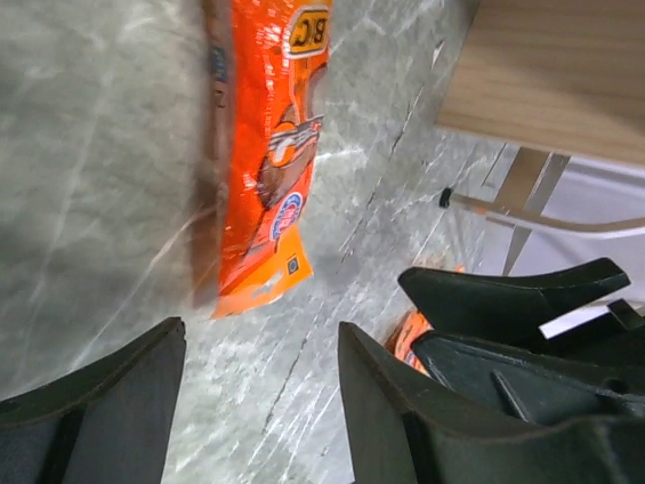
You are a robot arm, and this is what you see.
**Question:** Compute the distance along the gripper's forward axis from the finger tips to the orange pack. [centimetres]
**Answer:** 6.4 cm

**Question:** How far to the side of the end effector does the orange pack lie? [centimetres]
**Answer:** 0.2 cm right

